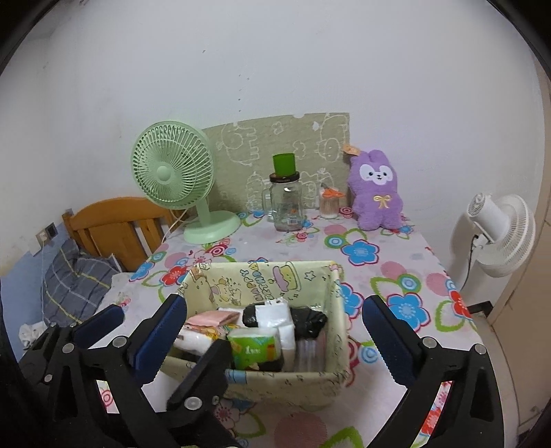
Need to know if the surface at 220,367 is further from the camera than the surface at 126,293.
Nope
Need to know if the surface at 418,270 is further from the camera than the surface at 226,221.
Nope
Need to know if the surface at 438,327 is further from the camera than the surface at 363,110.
Nope
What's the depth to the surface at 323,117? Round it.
About 20 inches
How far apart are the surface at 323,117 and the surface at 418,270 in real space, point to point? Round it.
About 18 inches
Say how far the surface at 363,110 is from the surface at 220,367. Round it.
About 25 inches
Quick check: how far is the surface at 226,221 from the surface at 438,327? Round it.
About 22 inches
